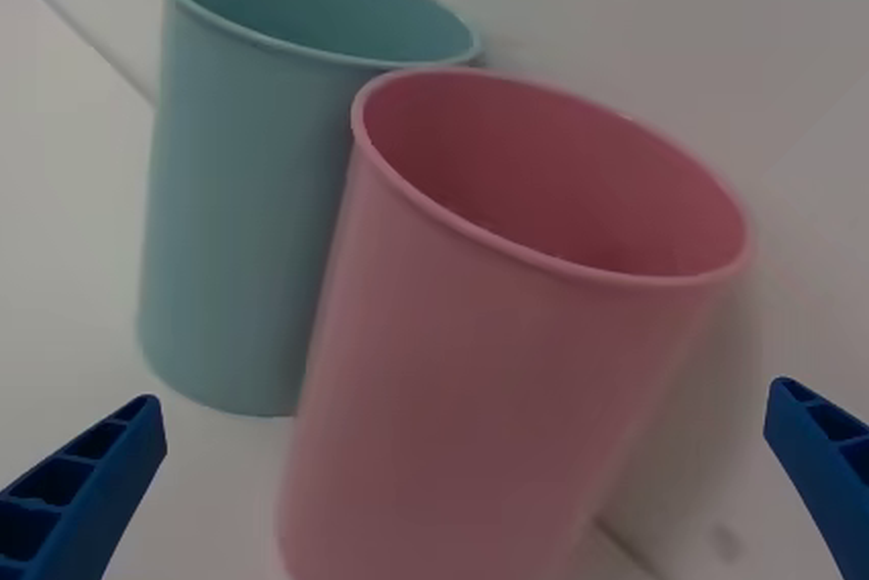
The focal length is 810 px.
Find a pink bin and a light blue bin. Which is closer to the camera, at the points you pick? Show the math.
Pink bin: at (510, 382), depth ≈ 27.9 cm
Light blue bin: at (247, 199), depth ≈ 38.5 cm
Depths: 27.9 < 38.5
Closer to the camera: pink bin
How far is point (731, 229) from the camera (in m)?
0.33
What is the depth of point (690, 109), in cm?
38.0
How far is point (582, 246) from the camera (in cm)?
40.0
